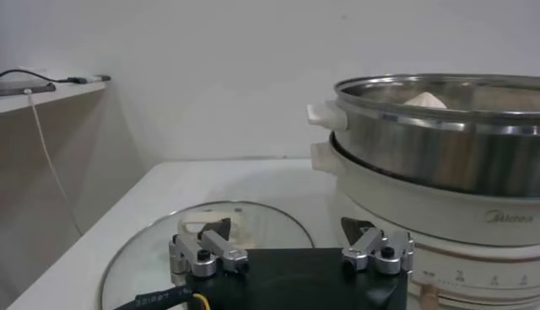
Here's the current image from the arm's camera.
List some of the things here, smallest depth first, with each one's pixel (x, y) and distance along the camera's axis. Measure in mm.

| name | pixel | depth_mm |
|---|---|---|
| stainless steel steamer pot | [486, 141] | 222 |
| white electric cooker | [477, 246] | 263 |
| black electronic device | [49, 87] | 495 |

